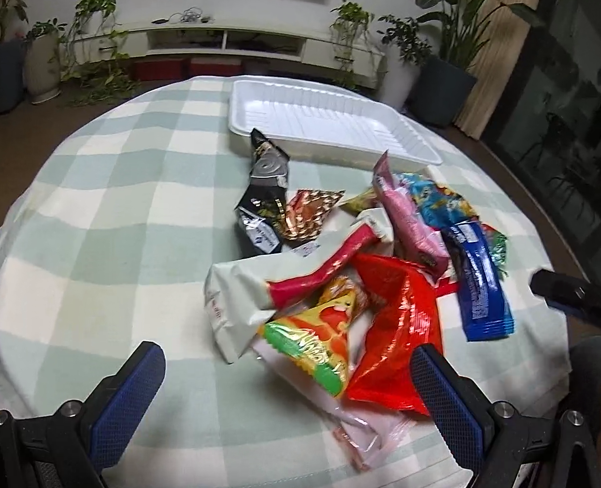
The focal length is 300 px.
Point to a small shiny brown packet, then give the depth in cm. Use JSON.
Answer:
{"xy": [307, 209], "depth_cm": 25.9}

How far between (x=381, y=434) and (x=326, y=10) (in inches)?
88.57

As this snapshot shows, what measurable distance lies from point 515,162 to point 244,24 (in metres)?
2.324

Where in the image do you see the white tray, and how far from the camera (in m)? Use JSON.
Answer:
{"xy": [324, 120], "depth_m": 0.428}

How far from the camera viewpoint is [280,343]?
0.120 m

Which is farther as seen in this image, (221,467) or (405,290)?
(405,290)

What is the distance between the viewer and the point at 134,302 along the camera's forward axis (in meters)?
0.172

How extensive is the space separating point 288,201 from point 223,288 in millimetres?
138

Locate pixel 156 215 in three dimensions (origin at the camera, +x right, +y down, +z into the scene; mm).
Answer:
(-119, -25, 227)

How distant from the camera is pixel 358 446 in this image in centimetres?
13.0

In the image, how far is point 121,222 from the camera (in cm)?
21.4

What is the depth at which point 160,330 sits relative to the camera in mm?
165

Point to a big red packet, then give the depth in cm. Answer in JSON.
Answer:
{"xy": [397, 332], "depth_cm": 15.3}

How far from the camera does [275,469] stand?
125 millimetres

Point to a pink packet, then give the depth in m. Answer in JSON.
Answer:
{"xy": [407, 221], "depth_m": 0.234}

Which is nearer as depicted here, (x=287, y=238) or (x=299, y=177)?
(x=287, y=238)

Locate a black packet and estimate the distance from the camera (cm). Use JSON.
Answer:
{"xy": [264, 197], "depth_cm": 23.3}

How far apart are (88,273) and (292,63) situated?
2.048 metres

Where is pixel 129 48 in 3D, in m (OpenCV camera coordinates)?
(-0.998, -1.201, 1.283)

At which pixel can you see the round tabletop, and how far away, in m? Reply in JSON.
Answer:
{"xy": [102, 221], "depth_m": 0.209}

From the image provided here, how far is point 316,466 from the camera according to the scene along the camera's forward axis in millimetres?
130

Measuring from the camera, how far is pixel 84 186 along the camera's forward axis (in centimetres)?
23.1
